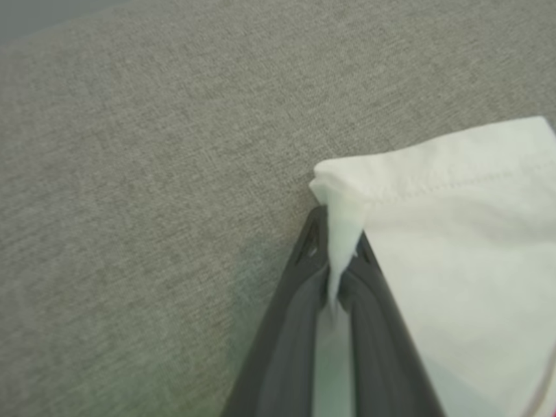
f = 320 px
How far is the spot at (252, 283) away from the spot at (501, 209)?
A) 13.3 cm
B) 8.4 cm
B)
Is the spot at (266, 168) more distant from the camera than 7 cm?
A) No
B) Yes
B)
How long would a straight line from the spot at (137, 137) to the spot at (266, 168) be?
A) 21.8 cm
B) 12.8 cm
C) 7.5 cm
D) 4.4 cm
D)
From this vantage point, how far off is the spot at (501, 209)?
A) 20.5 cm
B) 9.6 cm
B)
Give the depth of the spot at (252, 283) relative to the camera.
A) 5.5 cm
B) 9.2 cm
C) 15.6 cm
B)
